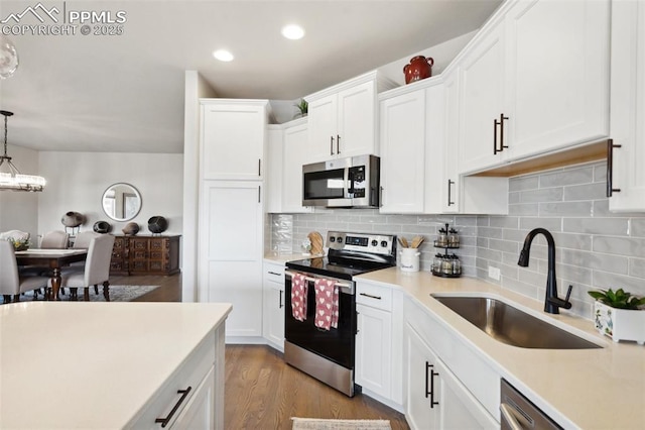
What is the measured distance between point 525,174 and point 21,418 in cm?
214

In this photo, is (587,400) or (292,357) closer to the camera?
(587,400)

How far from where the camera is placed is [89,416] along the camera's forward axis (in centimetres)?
58

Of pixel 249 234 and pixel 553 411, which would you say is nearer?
pixel 553 411

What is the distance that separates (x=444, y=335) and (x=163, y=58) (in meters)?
3.03

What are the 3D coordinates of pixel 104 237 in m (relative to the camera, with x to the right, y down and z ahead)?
(-2.98, 0.31, 3.96)

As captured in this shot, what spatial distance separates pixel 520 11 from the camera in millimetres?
1222

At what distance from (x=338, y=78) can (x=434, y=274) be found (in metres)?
2.12

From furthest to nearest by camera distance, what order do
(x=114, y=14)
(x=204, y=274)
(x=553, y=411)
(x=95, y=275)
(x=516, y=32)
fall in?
1. (x=95, y=275)
2. (x=204, y=274)
3. (x=114, y=14)
4. (x=516, y=32)
5. (x=553, y=411)

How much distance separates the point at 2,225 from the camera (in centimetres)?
566

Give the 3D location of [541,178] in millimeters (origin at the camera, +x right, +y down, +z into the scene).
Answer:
(1159, -194, 1528)

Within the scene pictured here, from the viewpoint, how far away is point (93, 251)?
3.81 m

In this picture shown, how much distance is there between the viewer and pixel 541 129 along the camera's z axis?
1112 mm

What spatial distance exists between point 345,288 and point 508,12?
1.75m

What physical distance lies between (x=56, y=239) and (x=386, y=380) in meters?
5.88

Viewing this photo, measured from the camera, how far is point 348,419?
1.87 m

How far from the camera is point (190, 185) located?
278cm

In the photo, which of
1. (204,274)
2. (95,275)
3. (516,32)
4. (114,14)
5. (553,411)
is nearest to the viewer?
(553,411)

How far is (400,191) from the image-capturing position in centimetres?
219

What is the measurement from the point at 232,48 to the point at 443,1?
163cm

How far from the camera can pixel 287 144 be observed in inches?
119

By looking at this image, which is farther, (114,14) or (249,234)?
(249,234)

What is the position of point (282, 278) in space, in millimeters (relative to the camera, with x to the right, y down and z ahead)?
(-363, 575, 2639)
